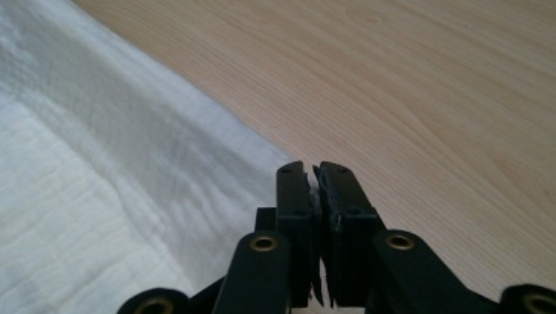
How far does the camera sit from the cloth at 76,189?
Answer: 17.6 cm.
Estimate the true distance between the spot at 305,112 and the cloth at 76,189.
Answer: 13.8 cm.
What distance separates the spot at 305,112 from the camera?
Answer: 21.4 cm.
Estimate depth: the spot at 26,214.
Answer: 16.8 cm.
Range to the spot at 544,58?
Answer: 24.8 cm.
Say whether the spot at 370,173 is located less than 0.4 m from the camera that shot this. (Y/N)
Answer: Y.
